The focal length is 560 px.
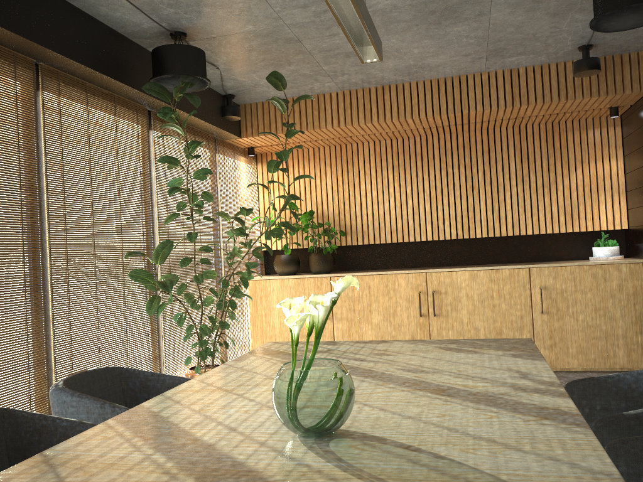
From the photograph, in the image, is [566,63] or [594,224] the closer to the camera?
[566,63]

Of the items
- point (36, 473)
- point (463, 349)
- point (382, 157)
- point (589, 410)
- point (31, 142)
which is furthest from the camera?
point (382, 157)

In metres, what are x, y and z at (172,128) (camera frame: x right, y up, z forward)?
(-1.51, 1.14, 5.66)

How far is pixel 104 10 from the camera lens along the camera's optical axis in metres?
4.25

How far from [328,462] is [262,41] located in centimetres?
421

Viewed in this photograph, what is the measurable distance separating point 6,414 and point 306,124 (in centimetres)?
499

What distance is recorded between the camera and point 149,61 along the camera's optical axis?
509cm

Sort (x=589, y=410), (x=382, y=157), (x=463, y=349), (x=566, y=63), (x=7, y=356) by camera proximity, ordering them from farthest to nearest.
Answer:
(x=382, y=157) > (x=566, y=63) > (x=7, y=356) > (x=463, y=349) > (x=589, y=410)

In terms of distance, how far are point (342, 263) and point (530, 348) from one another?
4891mm

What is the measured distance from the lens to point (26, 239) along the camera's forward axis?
3863 millimetres

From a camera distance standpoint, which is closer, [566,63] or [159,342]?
[159,342]

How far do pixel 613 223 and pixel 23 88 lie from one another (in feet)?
21.6

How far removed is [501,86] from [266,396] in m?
5.02

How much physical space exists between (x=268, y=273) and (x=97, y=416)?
556cm

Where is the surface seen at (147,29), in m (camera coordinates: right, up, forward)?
(-1.45, 1.76, 4.62)

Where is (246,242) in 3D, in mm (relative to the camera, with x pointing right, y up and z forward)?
(-820, -17, 6082)

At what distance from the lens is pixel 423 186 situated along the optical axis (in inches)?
307

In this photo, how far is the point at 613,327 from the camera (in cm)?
642

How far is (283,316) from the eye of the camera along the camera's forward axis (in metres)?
7.45

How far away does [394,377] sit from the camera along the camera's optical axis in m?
2.73

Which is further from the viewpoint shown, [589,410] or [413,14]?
[413,14]

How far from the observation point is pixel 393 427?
197 centimetres

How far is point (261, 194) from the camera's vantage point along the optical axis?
322 inches
